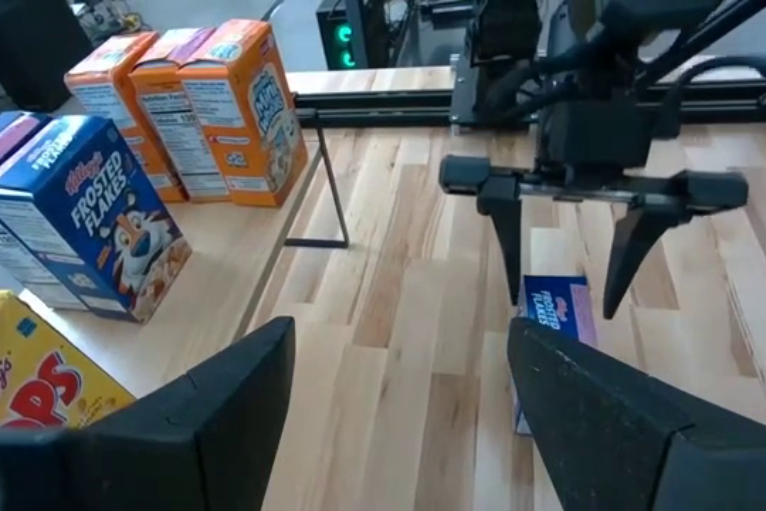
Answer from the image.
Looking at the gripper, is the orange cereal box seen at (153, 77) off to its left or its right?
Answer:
Going by the photo, left.
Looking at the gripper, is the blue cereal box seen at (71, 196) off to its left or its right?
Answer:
Going by the photo, left.
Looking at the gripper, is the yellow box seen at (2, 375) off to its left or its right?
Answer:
Going by the photo, left.
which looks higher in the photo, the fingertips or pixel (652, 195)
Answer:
In the photo, pixel (652, 195) appears higher than the fingertips.
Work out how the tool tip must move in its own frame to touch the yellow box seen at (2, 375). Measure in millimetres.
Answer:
Move the gripper 154 mm left, 49 mm down and 56 mm forward.
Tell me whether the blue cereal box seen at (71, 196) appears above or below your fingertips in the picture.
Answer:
In the picture, the blue cereal box seen at (71, 196) is above the fingertips.
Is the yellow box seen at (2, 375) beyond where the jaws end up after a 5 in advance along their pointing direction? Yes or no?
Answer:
No
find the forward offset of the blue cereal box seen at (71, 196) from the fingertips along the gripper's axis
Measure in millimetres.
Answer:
155 mm ahead.
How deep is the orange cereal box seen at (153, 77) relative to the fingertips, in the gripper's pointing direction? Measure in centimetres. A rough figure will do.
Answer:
Close to 24 cm.
